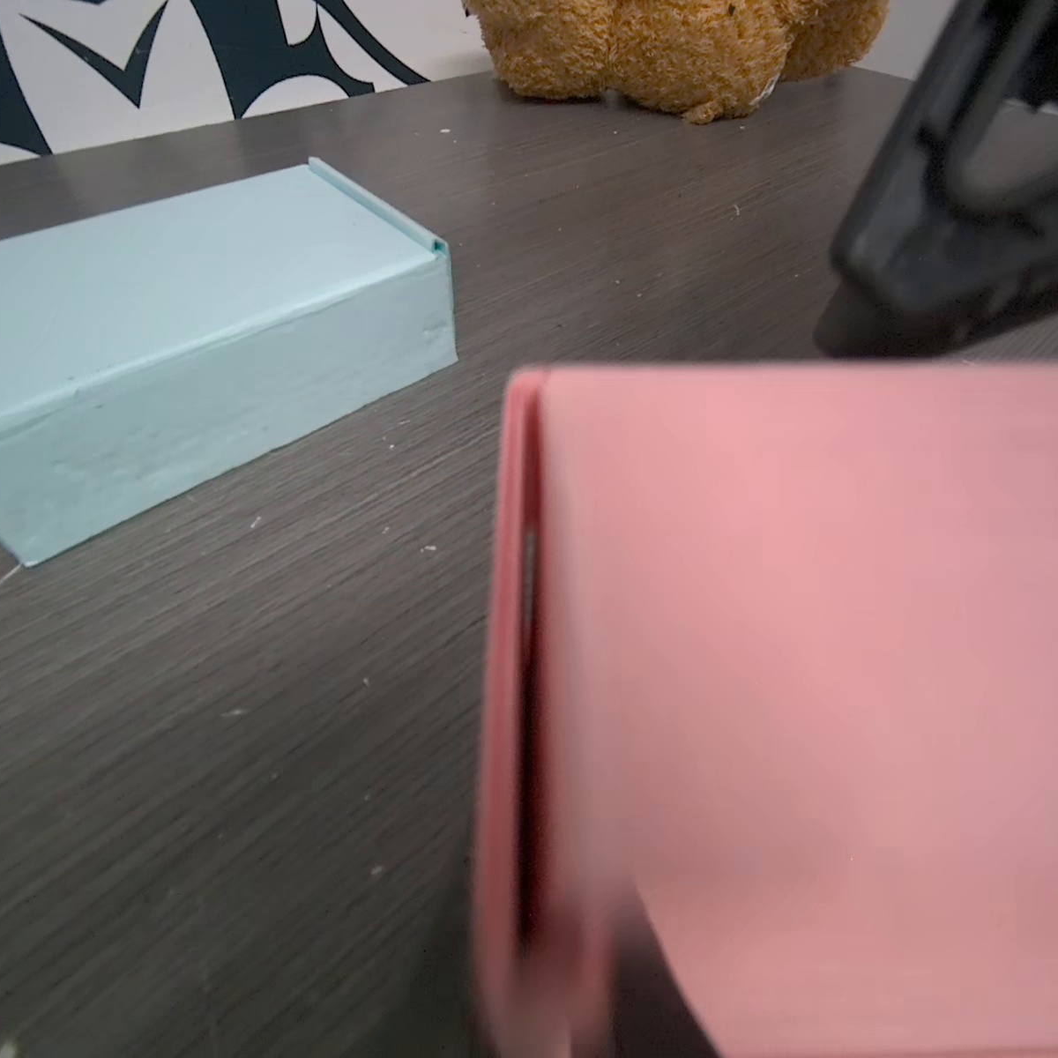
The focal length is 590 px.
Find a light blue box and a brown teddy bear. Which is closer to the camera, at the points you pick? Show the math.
Light blue box: pixel (106, 354), depth ≈ 16.0 cm
Brown teddy bear: pixel (694, 56), depth ≈ 38.5 cm
Compare the depths: 16.0 < 38.5
Closer to the camera: light blue box
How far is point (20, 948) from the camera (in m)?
0.110
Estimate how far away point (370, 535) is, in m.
0.174
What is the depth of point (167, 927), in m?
0.112
